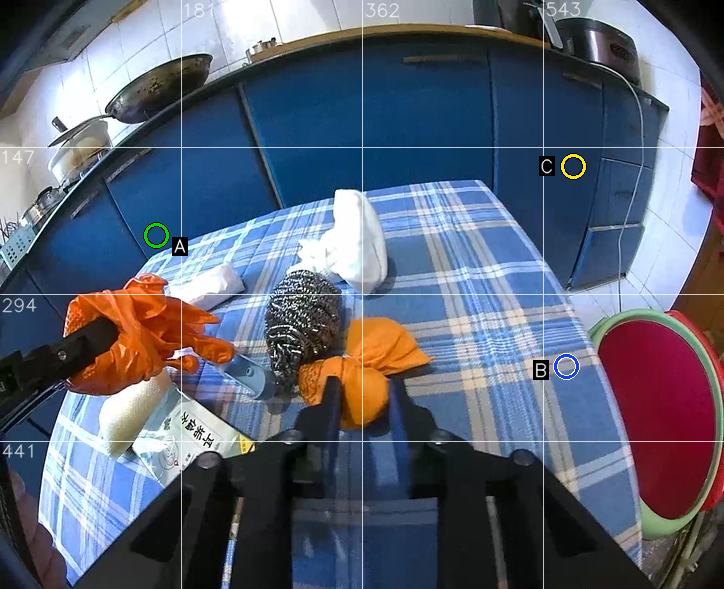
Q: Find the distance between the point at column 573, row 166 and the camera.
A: I'd say 18.7 inches.
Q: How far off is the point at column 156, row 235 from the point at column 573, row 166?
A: It comes to 40.3 inches.
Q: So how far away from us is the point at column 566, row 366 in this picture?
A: The camera is 5.0 inches from the point at column 566, row 366.
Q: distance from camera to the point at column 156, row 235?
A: Its depth is about 19.2 inches.
